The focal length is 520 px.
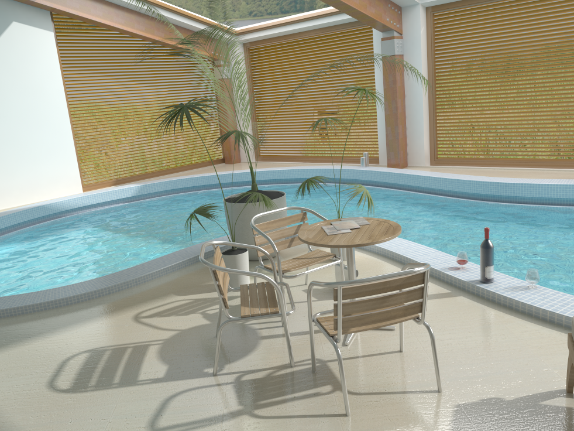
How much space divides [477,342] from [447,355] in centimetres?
27

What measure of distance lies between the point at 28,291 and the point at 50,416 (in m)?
3.40

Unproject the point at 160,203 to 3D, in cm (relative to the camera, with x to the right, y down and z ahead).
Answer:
(-256, -24, 1053)

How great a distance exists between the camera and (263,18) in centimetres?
1792

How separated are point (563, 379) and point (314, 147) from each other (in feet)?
33.5

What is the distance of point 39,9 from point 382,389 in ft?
33.5

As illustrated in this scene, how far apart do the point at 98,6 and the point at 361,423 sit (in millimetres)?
10468

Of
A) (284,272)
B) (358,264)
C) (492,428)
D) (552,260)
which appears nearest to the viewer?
(492,428)

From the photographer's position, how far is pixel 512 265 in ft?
17.4

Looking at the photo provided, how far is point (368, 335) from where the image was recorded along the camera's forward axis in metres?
3.55

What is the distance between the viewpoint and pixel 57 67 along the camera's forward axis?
410 inches

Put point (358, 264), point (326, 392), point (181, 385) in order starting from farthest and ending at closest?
point (358, 264), point (181, 385), point (326, 392)

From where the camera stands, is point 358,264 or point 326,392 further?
point 358,264

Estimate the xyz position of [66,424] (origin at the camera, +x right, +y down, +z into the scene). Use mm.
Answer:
(-1215, 1152, 2858)

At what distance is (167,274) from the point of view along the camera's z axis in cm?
525

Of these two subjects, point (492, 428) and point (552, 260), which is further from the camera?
point (552, 260)

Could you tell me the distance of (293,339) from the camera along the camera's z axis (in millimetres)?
3595

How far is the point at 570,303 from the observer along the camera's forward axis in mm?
3570

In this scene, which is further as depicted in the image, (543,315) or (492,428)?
(543,315)

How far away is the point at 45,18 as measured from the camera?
10.2 meters

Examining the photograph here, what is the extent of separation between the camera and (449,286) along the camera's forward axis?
426 cm

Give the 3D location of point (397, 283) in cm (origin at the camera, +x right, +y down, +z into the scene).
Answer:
(58, 35, 271)

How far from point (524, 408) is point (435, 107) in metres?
8.28
